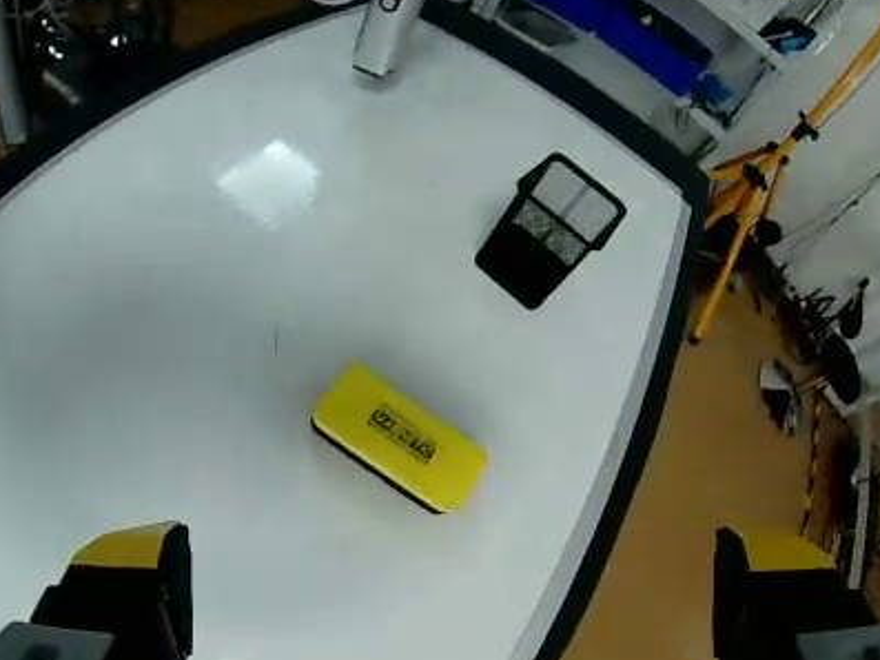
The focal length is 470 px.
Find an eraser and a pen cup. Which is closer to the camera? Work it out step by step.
Eraser: at (397, 437), depth ≈ 28.0 cm
Pen cup: at (546, 229), depth ≈ 34.1 cm
Comparison: 28.0 < 34.1
Closer: eraser
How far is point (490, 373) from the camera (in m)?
0.359
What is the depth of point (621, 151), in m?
0.602
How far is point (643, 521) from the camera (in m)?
1.237
